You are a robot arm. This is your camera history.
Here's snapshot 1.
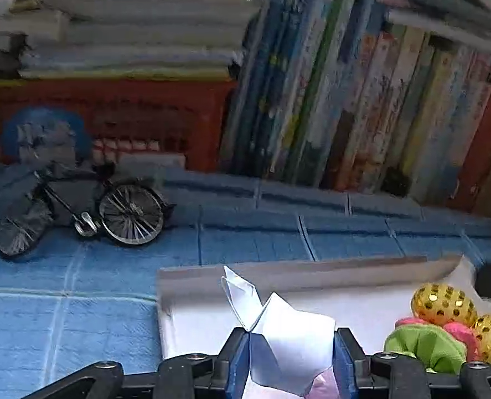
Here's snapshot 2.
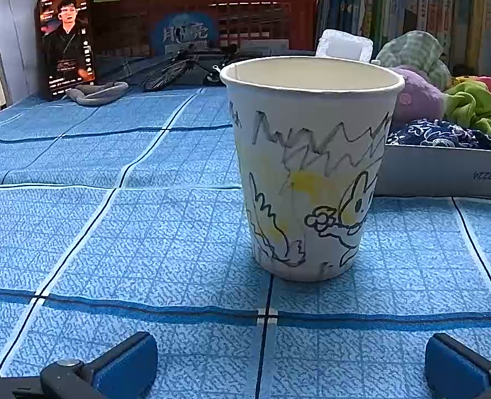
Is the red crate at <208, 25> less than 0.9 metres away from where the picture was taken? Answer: yes
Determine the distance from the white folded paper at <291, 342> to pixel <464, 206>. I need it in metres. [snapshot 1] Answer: Measured in 3D, the distance from the white folded paper at <291, 342> to pixel <464, 206> is 0.511 metres.
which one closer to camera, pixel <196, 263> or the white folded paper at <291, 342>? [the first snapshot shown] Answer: For pixel <196, 263> versus the white folded paper at <291, 342>, closer to the camera is the white folded paper at <291, 342>.
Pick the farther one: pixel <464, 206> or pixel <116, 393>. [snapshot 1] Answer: Of pixel <464, 206> and pixel <116, 393>, the one sitting further away is pixel <464, 206>.
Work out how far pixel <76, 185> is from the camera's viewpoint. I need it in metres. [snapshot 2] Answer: Relative to the camera, pixel <76, 185> sits at a depth of 0.278 metres.
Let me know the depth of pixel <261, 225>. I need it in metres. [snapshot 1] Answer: Looking through the camera, pixel <261, 225> is about 0.432 metres away.
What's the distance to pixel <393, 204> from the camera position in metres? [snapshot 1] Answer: The z-distance from the camera to pixel <393, 204> is 0.505 metres.
